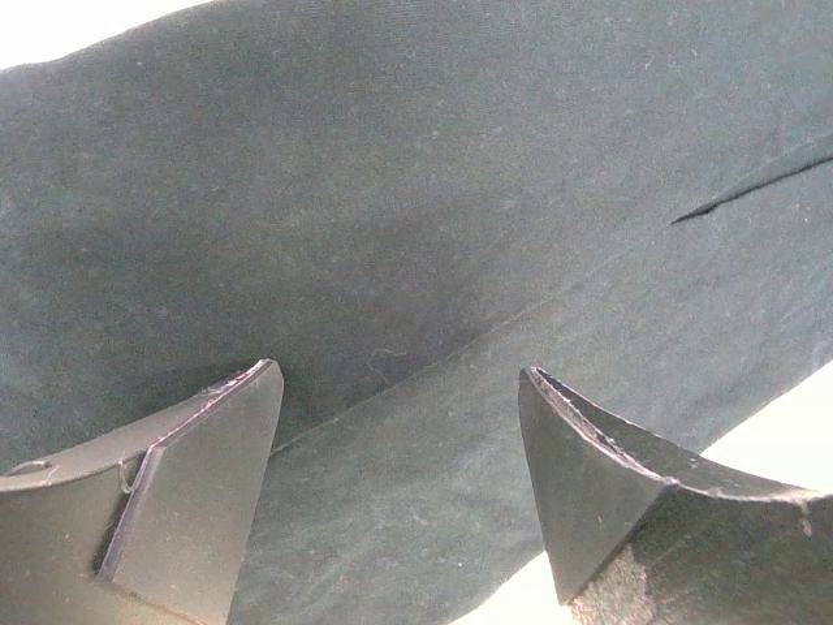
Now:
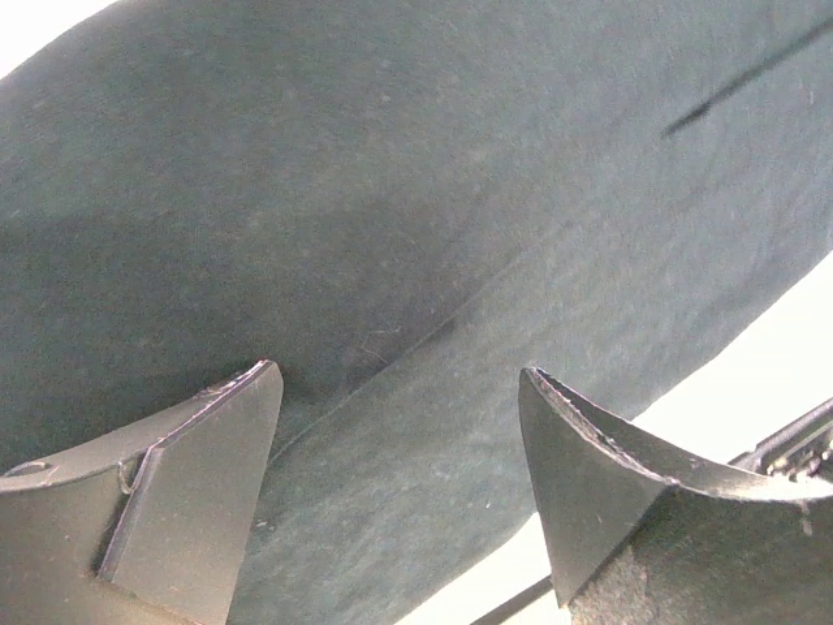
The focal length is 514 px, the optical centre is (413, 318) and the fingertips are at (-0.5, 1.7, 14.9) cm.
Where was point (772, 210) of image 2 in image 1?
[764, 317]
